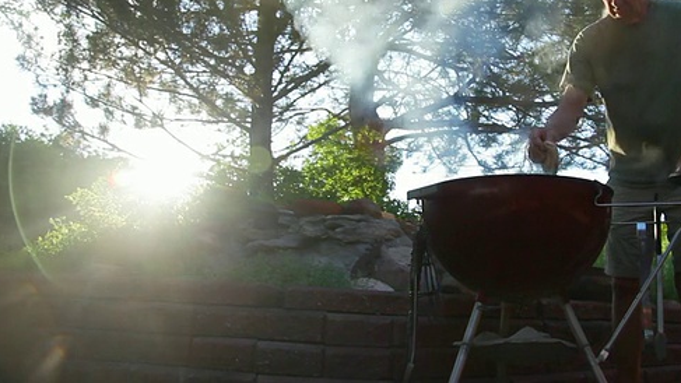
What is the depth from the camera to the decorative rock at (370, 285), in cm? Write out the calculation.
Edge pixels: (352, 285), (393, 288)
Actual size across the line of sight ≈ 22.2 cm
Size in pixels = sqrt((393 - 352)^2 + (288 - 285)^2) = 41 px
Focal length ≈ 750 px
Distance from the camera = focal length * actual size / size in pixels = 750 * 22.2 / 41 = 406.1 cm
